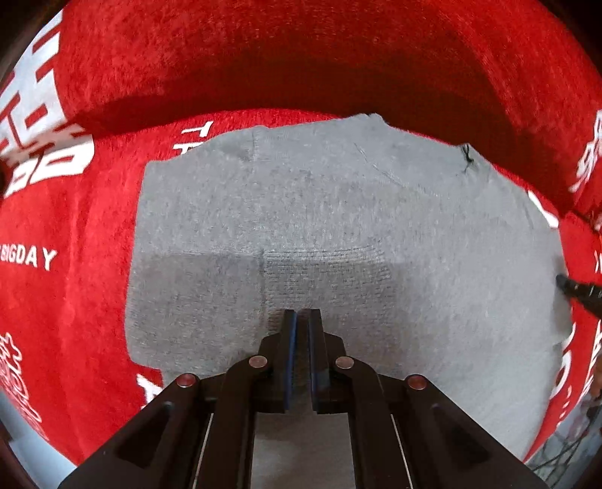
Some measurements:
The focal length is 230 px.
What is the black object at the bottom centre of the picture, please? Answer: A two-fingered robot gripper
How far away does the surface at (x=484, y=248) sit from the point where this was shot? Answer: 17.0 centimeters
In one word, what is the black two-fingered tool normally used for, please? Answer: Grasping
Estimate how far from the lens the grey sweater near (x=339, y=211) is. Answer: 16.5 centimeters
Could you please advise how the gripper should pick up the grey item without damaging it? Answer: Pinch a fold of the fabric gently and lift it slowly so it doesn't snag or stretch.
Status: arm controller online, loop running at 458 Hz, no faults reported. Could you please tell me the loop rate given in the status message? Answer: 458 Hz
